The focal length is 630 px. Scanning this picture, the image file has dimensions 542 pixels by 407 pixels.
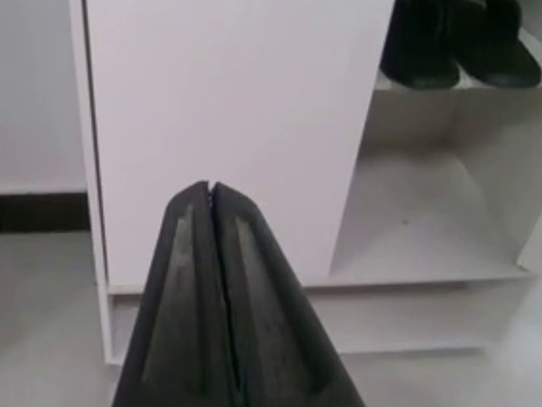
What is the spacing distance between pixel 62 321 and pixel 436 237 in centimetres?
45.0

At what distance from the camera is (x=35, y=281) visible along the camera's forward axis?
77.7cm

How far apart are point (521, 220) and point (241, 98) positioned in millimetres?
362

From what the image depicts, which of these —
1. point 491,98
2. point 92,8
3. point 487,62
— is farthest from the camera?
point 491,98

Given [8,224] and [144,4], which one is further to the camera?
[8,224]

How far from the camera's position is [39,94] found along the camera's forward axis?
2.425ft

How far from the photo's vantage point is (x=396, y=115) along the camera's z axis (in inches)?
33.38

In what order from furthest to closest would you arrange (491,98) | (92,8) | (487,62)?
(491,98) → (487,62) → (92,8)

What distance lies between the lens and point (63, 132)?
2.547ft

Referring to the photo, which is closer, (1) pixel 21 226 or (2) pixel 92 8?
(2) pixel 92 8

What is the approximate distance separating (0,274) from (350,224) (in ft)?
1.497

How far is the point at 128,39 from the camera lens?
1.497ft

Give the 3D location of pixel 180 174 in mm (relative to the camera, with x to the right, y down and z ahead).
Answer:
(-81, -25, 543)

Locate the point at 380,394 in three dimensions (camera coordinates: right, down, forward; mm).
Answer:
(120, 215, 718)

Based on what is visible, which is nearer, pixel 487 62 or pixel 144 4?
pixel 144 4

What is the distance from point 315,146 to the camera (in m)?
0.551

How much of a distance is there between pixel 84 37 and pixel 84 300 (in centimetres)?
41.1

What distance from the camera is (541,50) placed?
668mm

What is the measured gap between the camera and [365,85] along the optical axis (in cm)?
52.2

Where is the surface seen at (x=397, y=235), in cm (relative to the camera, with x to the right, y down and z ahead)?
(13.7, 3.7, 72.7)

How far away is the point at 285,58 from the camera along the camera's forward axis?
1.620ft

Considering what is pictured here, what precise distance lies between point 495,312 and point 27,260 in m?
0.586

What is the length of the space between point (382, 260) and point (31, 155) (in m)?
0.461
